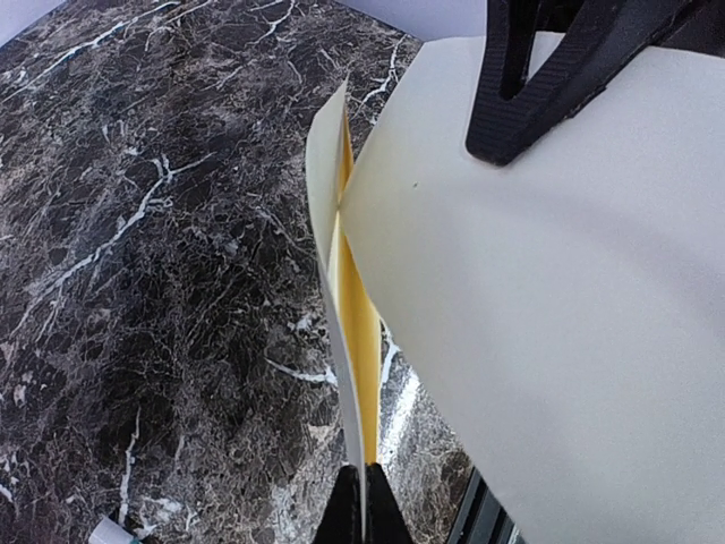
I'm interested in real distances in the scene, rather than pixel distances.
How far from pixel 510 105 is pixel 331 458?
0.797 feet

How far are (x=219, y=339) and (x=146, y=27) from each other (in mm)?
400

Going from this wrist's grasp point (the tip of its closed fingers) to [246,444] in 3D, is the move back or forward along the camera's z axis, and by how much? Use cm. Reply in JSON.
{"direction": "forward", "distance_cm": 14.4}

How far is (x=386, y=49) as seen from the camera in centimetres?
45.7

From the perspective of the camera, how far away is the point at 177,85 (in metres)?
0.341

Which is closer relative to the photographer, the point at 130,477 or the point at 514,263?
the point at 514,263

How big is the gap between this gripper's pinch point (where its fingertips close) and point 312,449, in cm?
17.1

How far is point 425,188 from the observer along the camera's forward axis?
0.099 metres

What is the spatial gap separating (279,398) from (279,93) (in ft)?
0.974

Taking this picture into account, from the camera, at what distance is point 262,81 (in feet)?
1.220

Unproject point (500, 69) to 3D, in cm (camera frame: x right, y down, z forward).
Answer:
(3.5, -4.8, 7.9)

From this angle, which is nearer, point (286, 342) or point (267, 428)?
point (267, 428)

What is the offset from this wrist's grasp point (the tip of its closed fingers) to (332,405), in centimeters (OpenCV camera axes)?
(-1.7, 3.8, 17.1)

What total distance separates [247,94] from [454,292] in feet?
1.171

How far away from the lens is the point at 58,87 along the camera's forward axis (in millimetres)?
301

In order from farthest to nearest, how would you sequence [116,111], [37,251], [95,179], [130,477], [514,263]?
[116,111] → [95,179] → [37,251] → [130,477] → [514,263]

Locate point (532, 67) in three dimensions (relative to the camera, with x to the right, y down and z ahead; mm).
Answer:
(45, -52, 81)

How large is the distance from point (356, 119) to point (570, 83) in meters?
0.343

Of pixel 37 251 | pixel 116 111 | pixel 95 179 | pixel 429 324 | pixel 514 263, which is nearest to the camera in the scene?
pixel 514 263

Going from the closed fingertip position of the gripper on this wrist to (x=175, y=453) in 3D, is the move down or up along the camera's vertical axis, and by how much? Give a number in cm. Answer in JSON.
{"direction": "down", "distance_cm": 6.5}

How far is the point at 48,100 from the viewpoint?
29.3 cm

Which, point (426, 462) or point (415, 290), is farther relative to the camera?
point (426, 462)

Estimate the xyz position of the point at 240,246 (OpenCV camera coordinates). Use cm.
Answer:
(-8.7, -2.1, 29.2)

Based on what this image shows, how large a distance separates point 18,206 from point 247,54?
0.291 m

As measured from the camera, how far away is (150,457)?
8.41 inches

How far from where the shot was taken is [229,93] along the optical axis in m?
0.353

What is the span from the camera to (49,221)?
0.826 feet
